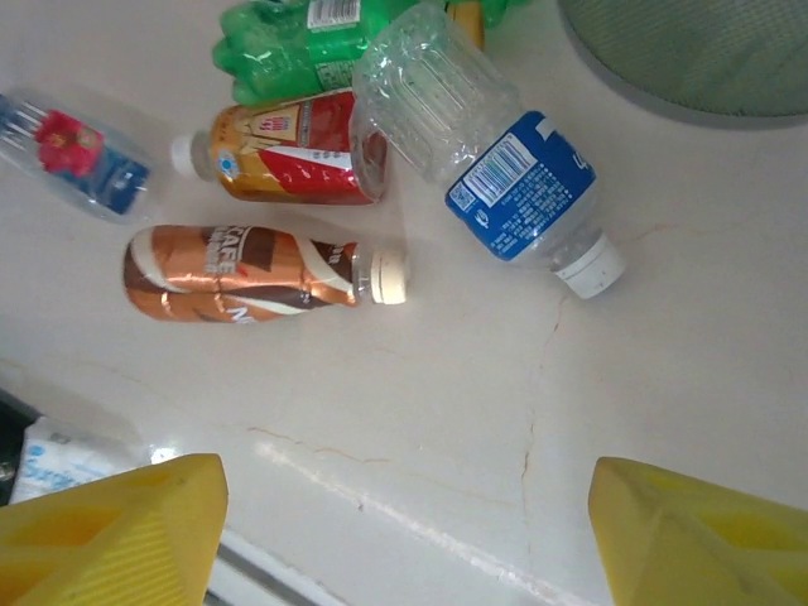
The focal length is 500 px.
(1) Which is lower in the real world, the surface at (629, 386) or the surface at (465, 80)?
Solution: The surface at (629, 386) is lower.
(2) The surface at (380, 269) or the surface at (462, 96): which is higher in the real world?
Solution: The surface at (462, 96) is higher.
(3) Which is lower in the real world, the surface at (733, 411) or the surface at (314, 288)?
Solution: It's the surface at (733, 411).
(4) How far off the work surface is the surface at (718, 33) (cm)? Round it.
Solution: Its height is 8 centimetres.
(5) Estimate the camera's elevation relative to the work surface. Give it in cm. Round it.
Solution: The camera is at 28 centimetres.
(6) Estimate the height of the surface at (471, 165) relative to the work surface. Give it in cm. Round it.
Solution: It's 7 centimetres up.
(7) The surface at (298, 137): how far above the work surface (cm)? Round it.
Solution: Its height is 6 centimetres.
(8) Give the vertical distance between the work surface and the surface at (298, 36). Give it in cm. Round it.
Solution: Its height is 6 centimetres.
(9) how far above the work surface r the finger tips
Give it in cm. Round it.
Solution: The drop is 19 centimetres.
